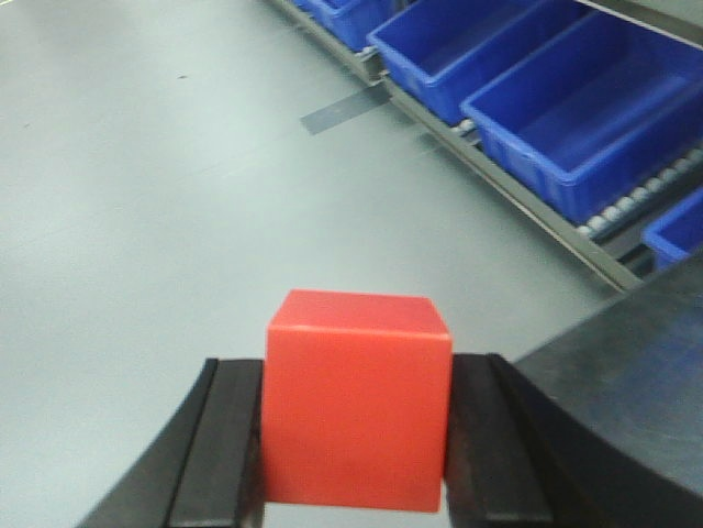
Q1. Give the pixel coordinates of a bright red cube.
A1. (357, 413)

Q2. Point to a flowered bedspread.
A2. no flowered bedspread in this image

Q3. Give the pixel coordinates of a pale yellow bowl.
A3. not in view

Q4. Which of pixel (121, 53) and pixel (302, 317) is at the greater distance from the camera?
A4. pixel (121, 53)

